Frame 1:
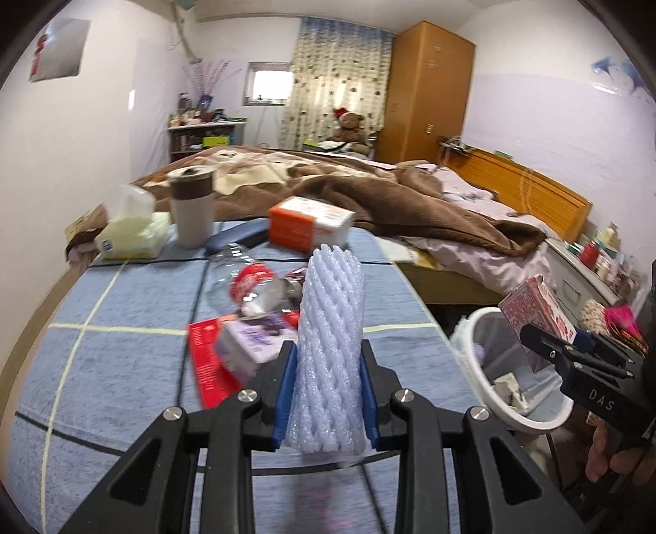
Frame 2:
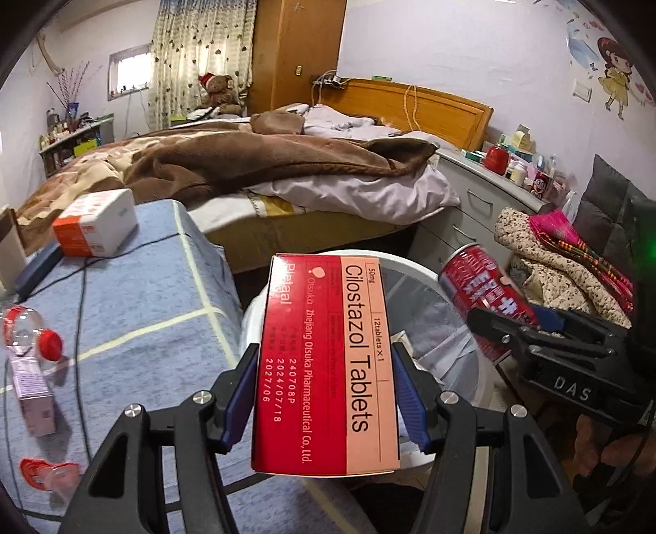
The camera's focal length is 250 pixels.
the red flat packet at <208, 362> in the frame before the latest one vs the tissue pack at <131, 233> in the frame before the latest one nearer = the red flat packet
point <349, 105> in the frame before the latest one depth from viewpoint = 219.3 cm
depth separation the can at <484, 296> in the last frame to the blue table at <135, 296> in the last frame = 6.8 cm
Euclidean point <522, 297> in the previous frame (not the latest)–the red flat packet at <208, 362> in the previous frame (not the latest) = 28.0 cm
